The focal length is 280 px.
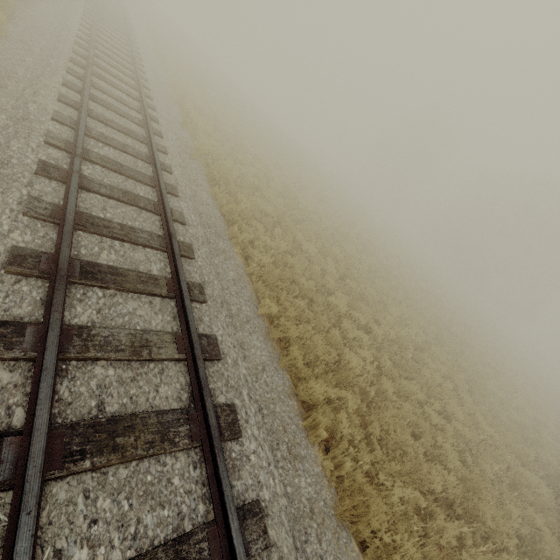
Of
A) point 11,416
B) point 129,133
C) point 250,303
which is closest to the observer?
point 11,416

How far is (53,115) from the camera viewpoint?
5660 millimetres

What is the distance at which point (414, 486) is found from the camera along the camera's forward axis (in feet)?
17.1

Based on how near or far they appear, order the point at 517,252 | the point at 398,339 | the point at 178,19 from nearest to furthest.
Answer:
1. the point at 398,339
2. the point at 517,252
3. the point at 178,19

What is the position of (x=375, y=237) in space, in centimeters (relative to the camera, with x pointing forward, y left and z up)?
(2280, -780, 346)

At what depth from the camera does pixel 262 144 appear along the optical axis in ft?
63.9

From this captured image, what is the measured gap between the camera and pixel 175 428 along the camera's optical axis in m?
3.05

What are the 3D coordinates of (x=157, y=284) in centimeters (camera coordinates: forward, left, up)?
(430, 189, -7)

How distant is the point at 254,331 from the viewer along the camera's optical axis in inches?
209

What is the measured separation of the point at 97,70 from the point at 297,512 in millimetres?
12747

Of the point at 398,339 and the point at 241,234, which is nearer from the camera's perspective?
the point at 241,234

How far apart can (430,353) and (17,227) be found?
12.6 metres

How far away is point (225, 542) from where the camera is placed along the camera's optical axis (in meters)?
2.62

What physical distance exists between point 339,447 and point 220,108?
66.9 feet

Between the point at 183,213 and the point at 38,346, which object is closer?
the point at 38,346

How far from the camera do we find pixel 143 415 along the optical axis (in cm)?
294

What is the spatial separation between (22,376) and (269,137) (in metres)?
27.0

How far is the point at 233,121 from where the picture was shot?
20.0m

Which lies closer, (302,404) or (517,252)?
(302,404)
